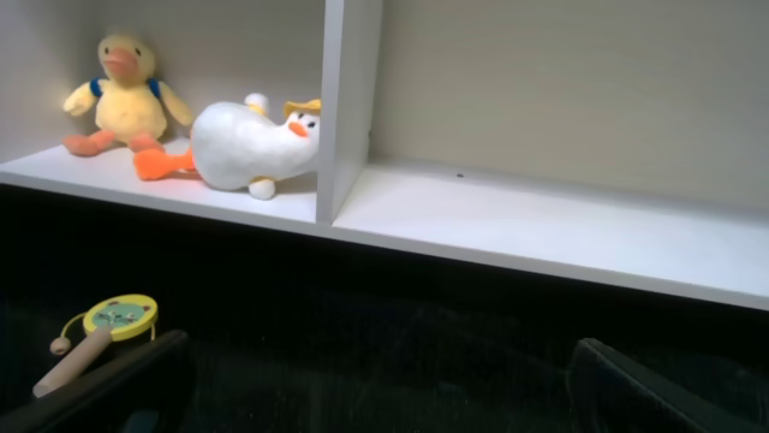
The duck at <249, 152> lies to the gripper's left.
For the fingertips to be even with the duck at <249, 152>, the arm must advance 24.2 centimeters.
